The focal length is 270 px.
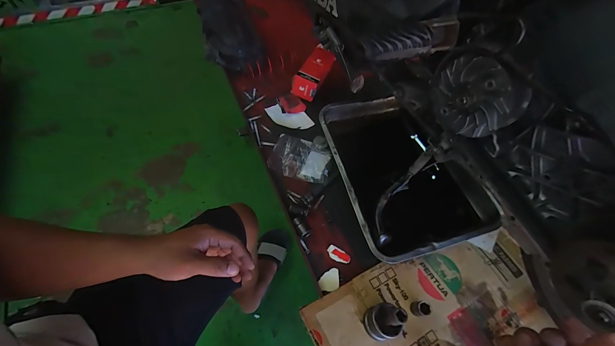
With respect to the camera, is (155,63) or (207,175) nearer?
(207,175)

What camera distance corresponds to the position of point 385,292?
19.91 inches

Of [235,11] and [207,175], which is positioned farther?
[207,175]

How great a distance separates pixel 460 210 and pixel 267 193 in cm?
70.5

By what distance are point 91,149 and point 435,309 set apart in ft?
5.667

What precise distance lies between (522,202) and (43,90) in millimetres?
1994

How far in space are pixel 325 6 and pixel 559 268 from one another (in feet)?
1.640

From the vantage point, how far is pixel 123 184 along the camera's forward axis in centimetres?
112.3

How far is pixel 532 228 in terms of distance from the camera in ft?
1.247

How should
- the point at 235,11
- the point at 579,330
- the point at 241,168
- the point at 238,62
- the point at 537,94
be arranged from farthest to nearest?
1. the point at 241,168
2. the point at 235,11
3. the point at 238,62
4. the point at 537,94
5. the point at 579,330

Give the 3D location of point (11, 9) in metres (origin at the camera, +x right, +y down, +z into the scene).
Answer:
(-1.605, -0.885, 1.478)

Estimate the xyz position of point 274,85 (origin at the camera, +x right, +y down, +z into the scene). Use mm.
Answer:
(-94, -251, 783)

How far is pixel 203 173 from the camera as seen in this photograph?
120.3 centimetres

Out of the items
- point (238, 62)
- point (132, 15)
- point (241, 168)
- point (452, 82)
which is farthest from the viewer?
point (132, 15)

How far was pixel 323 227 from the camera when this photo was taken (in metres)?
0.570

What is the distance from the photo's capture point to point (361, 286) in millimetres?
508

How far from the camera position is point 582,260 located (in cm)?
27.4

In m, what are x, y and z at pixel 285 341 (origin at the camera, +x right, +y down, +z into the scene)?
(-0.071, 0.544, 0.880)

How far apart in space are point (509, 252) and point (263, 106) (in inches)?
25.57

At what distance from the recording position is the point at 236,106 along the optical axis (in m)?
1.641

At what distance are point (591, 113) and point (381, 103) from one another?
0.518 m

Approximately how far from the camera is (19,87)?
4.441ft

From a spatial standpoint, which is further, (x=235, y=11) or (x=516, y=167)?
(x=235, y=11)
